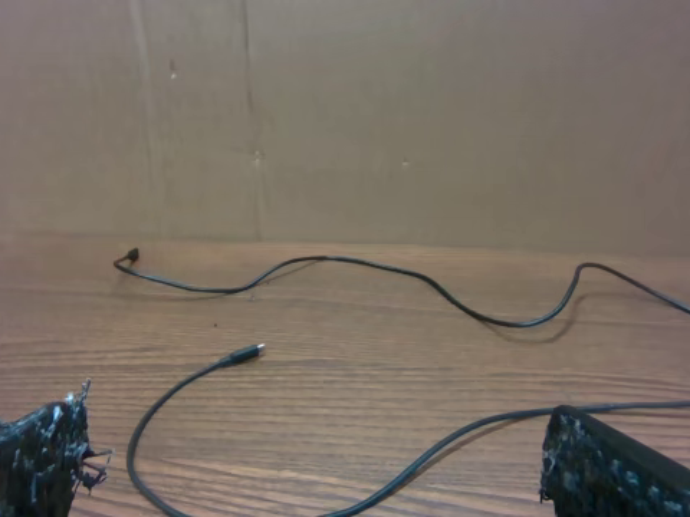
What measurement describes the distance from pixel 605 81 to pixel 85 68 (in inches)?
24.75

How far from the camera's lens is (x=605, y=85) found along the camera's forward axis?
1.750 feet

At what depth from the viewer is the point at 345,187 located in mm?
610

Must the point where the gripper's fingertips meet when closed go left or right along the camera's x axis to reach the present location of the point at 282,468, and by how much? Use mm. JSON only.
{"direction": "left", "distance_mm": 36}

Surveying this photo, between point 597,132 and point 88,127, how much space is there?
2.111ft

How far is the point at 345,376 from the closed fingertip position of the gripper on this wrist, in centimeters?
30.3

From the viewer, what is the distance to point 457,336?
0.45 metres

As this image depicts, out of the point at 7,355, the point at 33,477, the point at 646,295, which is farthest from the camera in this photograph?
the point at 646,295

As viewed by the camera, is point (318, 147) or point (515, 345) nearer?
point (515, 345)

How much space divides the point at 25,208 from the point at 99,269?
216 mm

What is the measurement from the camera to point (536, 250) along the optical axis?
62.0cm

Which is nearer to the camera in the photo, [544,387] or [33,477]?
[33,477]

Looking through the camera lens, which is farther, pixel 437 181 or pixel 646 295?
pixel 437 181

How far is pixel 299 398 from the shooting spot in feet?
1.20

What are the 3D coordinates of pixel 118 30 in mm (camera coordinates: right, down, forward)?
(-280, -282, 557)

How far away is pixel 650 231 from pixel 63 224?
0.80m

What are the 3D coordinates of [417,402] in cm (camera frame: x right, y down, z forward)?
(5.6, 11.2, 36.4)

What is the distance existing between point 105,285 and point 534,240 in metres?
0.53

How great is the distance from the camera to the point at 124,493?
287 millimetres

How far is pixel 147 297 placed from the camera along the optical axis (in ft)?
1.66

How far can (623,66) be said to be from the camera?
525 mm

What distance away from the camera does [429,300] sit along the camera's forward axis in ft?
1.65

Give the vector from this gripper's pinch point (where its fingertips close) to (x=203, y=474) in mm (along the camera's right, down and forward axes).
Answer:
(-88, 108, 207)

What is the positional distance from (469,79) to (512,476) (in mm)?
422

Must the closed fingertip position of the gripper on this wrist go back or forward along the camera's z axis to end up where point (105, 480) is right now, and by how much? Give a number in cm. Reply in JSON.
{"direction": "forward", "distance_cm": 20.0}

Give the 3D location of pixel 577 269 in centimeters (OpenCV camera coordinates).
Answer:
(27.3, 1.3, 56.4)

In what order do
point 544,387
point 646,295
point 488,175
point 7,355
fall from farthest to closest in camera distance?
point 488,175, point 646,295, point 7,355, point 544,387
